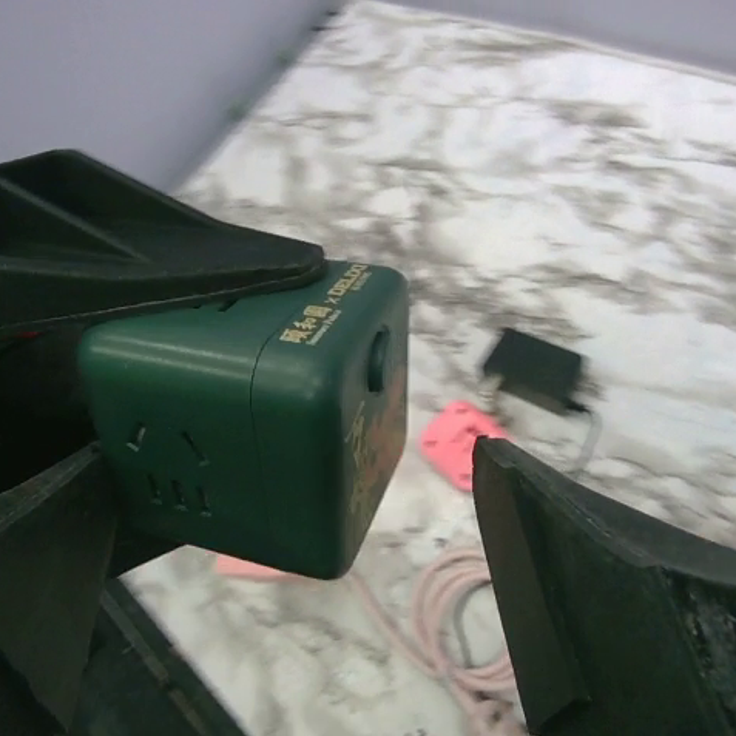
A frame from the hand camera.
From the camera's view, which of the two is not the rightmost: the dark green socket cube at 252,415 or the black adapter plug at 539,372? the dark green socket cube
If one arm comes in from the left edge of the photo and another from the right, which arm is farther from the black adapter plug at 539,372, left or right? left
If the wrist rolled 180 degrees so the camera is upside down, would the dark green socket cube at 252,415 show up to the right or left of the pink square socket block at 449,437? right
To make 'the dark green socket cube at 252,415 is ___ the camera than the pink square socket block at 449,437' false, which would you put in the blank, closer to or farther from? farther from
